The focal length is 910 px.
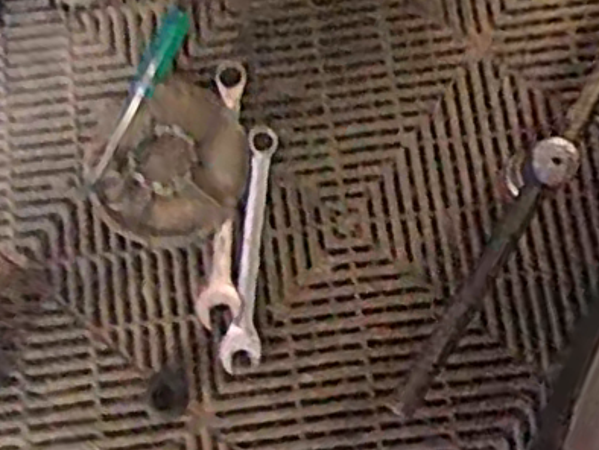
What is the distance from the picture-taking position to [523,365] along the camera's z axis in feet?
2.565

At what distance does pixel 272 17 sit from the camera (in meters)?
0.812

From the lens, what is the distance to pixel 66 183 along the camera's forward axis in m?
0.784

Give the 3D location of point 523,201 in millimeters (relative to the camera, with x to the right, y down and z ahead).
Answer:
(169, -20, 713)

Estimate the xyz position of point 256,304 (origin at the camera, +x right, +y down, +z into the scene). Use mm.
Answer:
(-37, 64, 772)

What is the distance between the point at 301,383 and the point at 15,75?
364mm

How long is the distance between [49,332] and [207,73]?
257 millimetres

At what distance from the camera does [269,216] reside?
784 millimetres

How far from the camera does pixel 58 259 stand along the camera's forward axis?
30.53 inches

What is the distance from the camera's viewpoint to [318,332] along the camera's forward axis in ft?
2.538

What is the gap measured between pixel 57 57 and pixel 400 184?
325 mm

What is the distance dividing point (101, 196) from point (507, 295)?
1.142 feet

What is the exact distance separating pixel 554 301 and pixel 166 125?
1.163 ft

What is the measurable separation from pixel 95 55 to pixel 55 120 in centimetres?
6.9

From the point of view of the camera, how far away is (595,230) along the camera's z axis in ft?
2.607

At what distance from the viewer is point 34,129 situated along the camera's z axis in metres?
0.790

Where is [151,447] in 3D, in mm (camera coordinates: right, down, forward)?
(-120, 176, 754)

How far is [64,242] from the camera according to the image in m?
0.777
